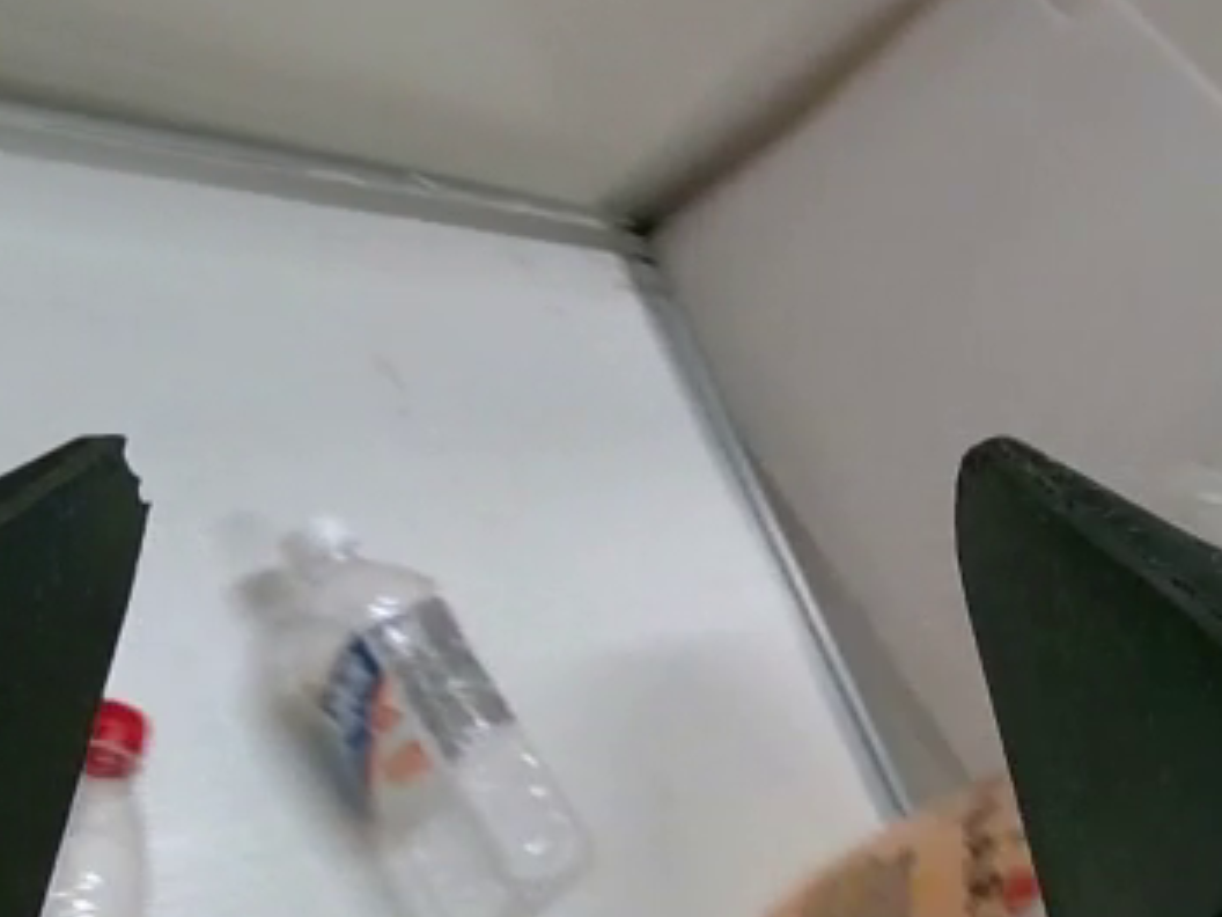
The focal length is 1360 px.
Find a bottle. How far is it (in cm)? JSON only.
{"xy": [473, 831], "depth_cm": 57.2}
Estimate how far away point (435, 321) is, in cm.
83.0
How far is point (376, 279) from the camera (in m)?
0.815
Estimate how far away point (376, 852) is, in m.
0.590
